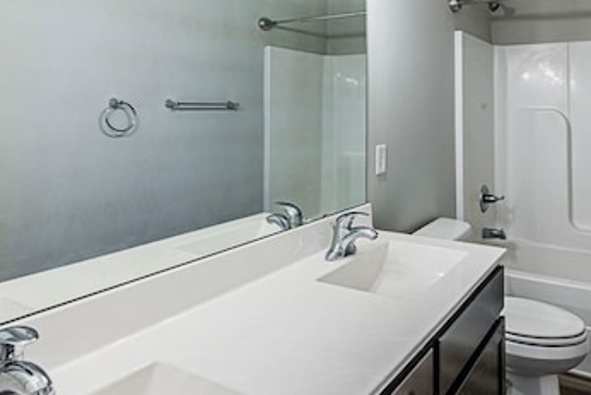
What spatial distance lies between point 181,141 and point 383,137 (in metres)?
1.05

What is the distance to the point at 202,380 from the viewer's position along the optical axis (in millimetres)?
859

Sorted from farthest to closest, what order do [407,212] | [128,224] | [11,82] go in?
1. [407,212]
2. [128,224]
3. [11,82]

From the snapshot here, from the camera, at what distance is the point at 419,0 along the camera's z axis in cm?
227

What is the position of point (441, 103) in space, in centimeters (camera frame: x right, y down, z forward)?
(77, -50, 257)

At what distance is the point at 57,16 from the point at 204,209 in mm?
543

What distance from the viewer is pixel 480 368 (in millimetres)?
1408

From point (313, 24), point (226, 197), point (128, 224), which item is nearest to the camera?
point (128, 224)

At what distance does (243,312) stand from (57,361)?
1.24 ft

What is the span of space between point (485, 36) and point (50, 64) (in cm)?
301

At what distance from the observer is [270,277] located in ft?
4.60

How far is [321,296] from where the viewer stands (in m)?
1.23

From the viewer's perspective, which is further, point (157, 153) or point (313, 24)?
point (313, 24)

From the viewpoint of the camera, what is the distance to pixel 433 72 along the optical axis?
245 centimetres

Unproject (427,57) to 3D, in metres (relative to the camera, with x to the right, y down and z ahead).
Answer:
(0.66, -0.69, 2.38)

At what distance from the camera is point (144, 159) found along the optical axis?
111 centimetres

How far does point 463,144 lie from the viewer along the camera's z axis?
2.82 metres

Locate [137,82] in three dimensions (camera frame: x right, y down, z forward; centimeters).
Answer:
(-33, -25, 107)

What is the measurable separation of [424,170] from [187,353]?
173cm

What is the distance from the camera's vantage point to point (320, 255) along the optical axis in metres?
1.61

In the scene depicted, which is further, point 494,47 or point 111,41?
point 494,47

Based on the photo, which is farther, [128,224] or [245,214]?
[245,214]

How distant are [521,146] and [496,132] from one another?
0.19 meters
